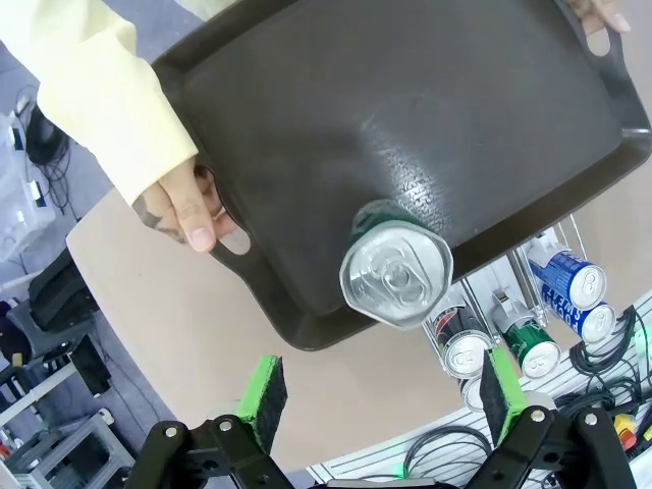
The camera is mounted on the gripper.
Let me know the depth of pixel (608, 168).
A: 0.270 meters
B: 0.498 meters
A
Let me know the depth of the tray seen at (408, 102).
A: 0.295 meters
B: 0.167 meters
A
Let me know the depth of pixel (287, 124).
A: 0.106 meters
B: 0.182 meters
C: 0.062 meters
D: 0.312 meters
D
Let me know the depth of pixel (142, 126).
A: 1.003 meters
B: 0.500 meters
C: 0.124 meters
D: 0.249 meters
D
